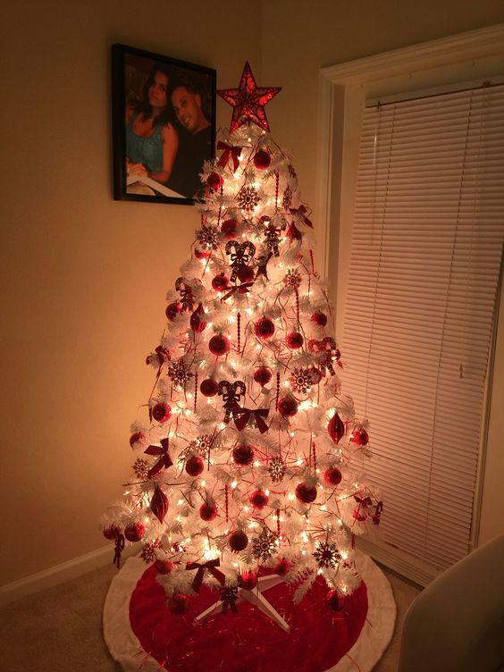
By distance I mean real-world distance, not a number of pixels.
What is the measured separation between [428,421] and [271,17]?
2.13 meters

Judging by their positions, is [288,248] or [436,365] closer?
[288,248]

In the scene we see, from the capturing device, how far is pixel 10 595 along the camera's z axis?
7.73 feet

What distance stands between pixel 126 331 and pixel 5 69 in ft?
3.78

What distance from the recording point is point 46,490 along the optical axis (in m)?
2.43

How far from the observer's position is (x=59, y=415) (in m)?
2.43

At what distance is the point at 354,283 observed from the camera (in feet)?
8.77

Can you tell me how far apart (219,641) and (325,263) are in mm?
1727

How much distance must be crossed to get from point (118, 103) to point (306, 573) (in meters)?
2.05

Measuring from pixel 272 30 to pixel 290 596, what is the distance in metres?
2.68

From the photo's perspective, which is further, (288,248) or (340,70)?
(340,70)

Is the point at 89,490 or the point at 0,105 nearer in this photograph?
the point at 0,105

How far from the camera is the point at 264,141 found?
198cm

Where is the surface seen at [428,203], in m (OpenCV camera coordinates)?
(0.75, -0.57, 2.36)

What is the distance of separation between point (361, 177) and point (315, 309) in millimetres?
908

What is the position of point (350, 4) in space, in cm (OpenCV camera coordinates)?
(44, -148, 246)

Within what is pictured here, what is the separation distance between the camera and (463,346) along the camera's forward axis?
228 centimetres

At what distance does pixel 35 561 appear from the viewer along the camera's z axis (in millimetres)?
2439

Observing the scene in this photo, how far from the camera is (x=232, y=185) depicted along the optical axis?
2039 mm

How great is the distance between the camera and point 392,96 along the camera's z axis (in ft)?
8.05

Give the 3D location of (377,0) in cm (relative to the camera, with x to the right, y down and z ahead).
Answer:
(54, -144, 237)
